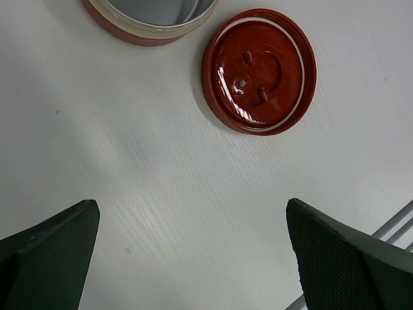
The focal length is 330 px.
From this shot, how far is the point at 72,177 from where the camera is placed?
0.266 m

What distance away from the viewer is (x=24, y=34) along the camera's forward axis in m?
0.246

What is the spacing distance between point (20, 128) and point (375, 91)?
1.217 ft

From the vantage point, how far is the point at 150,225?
0.295 m

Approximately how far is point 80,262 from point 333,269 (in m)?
0.091

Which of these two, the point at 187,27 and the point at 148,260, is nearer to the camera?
the point at 187,27

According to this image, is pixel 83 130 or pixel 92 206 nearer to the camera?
pixel 92 206

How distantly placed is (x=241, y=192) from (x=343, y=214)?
0.137 m

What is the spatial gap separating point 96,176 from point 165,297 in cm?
13.3

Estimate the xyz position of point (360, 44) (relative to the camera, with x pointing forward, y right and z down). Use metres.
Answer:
(0.373, 0.170, -0.122)

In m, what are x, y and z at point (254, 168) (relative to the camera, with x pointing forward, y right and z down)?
(0.333, 0.048, 0.014)

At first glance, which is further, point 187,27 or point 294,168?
point 294,168

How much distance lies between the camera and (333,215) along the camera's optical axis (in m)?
0.377

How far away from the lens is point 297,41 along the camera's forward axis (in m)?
0.330

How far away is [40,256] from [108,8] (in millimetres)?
191

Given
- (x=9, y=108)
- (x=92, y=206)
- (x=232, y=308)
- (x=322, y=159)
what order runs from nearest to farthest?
(x=92, y=206)
(x=9, y=108)
(x=232, y=308)
(x=322, y=159)

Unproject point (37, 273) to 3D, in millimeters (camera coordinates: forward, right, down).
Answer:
(89, -49, 34)

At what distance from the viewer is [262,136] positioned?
0.334 meters

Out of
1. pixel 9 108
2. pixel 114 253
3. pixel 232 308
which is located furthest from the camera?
pixel 232 308

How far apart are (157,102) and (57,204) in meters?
0.123

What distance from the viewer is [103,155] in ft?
0.902

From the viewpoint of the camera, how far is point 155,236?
297mm

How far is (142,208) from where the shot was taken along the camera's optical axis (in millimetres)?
291
